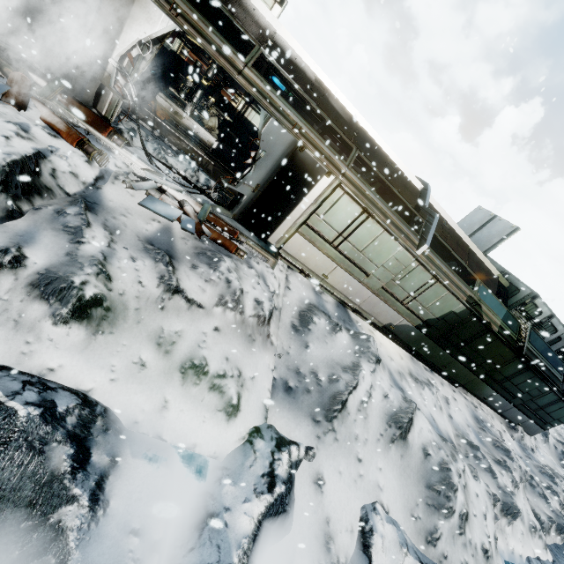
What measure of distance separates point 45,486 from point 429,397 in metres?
10.4

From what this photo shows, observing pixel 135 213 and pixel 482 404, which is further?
pixel 482 404

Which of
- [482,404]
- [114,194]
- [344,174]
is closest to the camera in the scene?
[114,194]

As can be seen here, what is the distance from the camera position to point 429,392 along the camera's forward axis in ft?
32.8

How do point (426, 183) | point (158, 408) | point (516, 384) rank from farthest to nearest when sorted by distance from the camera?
1. point (516, 384)
2. point (426, 183)
3. point (158, 408)

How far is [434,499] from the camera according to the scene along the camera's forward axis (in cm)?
673

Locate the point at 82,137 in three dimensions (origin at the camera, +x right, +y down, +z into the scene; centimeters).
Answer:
(-398, -287, 562)

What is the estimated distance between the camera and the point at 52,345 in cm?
377

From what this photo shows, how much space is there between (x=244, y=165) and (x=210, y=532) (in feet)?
43.7

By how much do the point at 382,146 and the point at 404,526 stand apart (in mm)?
10923

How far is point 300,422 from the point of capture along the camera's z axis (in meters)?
5.82

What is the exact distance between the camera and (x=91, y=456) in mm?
3311

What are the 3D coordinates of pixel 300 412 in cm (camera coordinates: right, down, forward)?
(38, 276, 595)

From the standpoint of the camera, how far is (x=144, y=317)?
4.60 meters

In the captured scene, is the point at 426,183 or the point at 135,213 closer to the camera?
the point at 135,213

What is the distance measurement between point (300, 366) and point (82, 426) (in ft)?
14.3

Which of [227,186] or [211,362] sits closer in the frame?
[211,362]

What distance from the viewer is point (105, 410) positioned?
3.79m

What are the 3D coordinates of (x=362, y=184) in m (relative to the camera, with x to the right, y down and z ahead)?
(2.39, -2.89, 8.36)

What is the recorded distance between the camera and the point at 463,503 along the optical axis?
6.98 m

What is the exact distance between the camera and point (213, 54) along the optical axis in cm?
641

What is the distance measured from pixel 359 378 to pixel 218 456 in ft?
13.0

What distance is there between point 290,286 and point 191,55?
12045 millimetres
